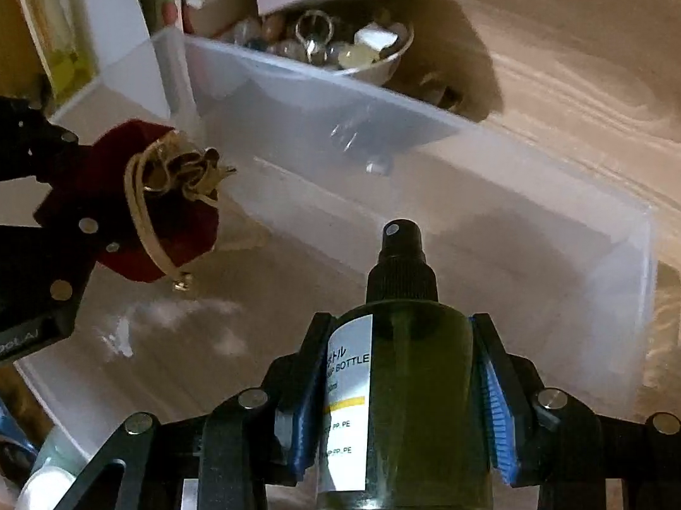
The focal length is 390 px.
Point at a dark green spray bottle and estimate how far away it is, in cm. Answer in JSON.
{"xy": [403, 432], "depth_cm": 7.1}
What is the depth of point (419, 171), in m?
0.17
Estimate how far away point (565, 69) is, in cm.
21.2
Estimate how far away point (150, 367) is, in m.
0.14
